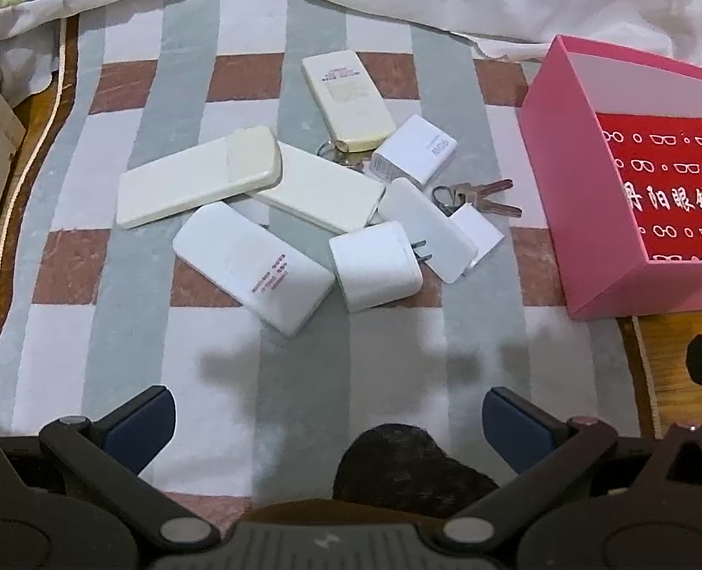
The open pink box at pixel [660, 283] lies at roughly 11.3 inches from the camera.
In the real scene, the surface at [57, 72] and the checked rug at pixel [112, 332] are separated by 13.6 inches, point to point.
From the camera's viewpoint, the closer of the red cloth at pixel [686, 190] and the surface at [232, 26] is the red cloth at pixel [686, 190].
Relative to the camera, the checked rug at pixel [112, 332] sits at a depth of 13.2 inches.
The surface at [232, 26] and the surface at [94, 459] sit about 19.1 inches from each other.
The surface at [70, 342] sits 13.1 inches from the camera.
